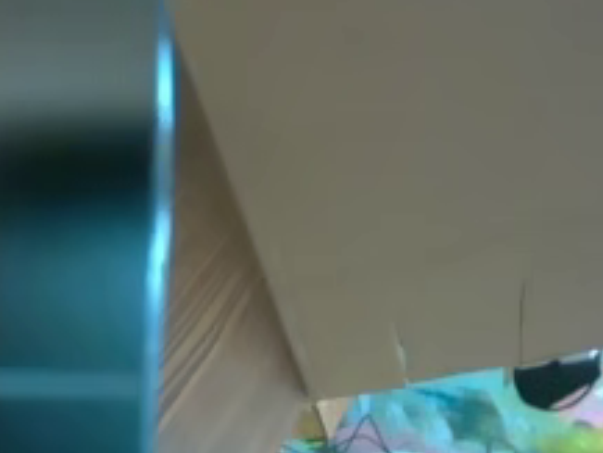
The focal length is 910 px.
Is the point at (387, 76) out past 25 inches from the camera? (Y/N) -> Y
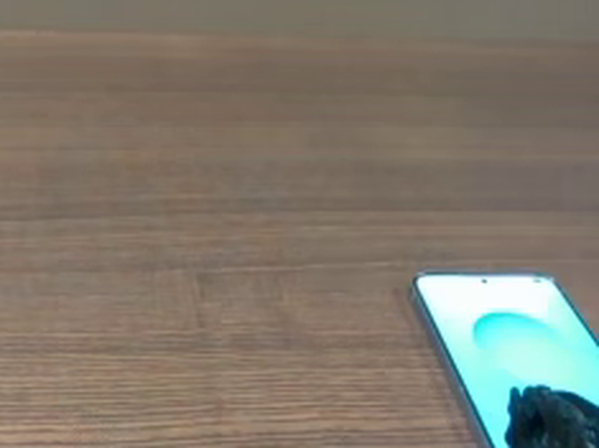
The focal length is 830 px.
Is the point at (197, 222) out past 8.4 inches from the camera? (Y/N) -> Y
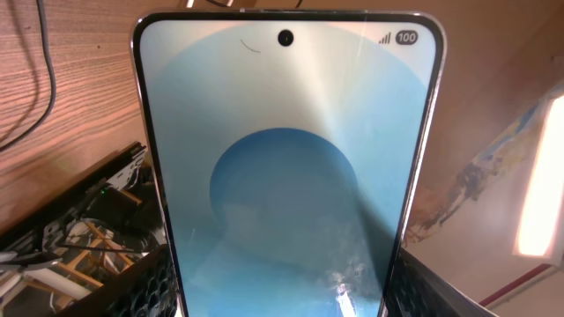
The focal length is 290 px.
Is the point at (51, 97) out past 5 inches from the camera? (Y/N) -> Y
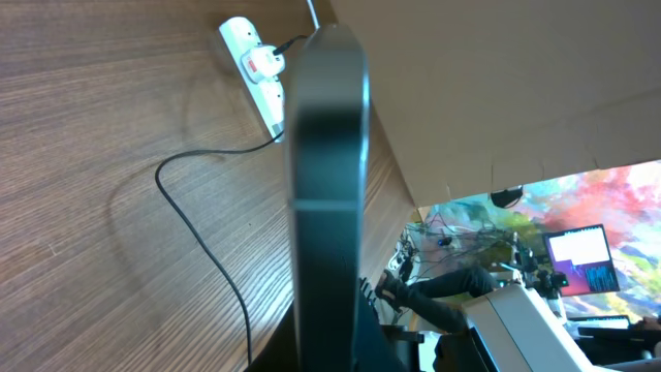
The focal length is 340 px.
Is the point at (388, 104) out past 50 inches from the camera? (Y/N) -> N
